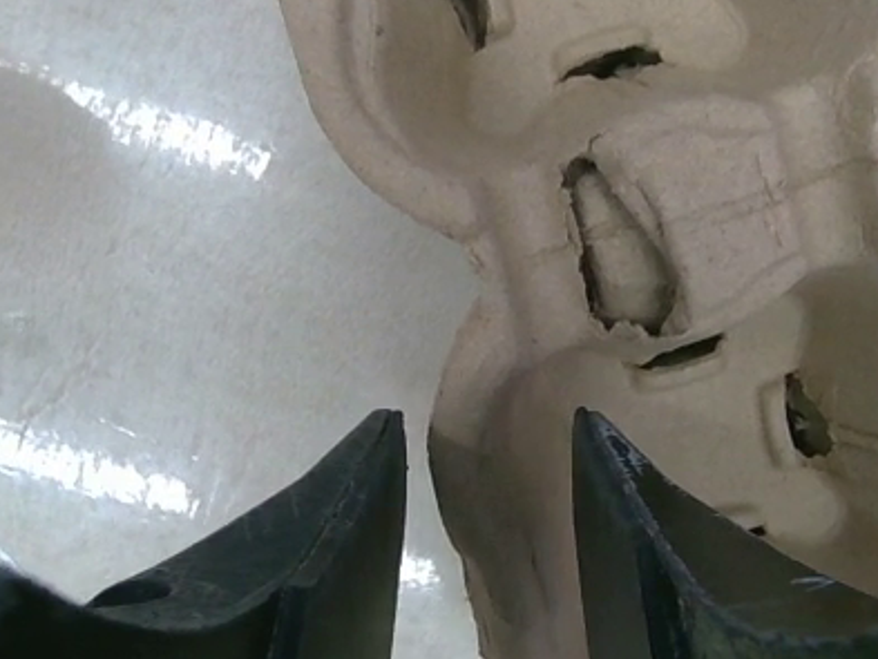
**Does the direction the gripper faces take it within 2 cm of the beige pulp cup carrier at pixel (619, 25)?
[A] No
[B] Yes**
A

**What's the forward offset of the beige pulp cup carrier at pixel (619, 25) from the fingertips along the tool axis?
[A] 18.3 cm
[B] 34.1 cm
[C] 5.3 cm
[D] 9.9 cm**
C

